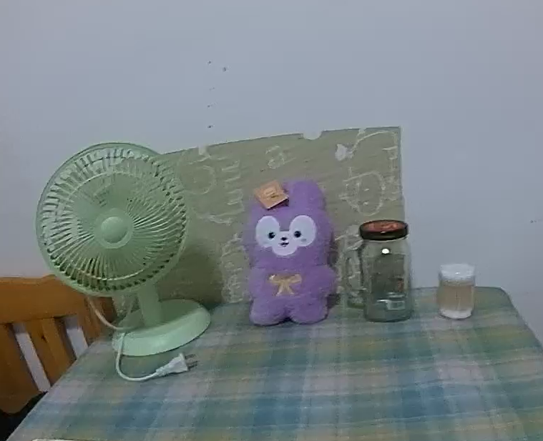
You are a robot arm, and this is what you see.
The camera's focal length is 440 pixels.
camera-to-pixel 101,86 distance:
75.2 cm.
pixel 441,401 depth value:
43.3 cm.
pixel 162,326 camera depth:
70.1 cm.
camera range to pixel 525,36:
61.6 cm.
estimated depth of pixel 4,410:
93.6 cm.
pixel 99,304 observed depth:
81.5 cm.
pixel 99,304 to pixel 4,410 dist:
49.9 cm.
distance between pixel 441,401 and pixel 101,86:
74.9 cm.
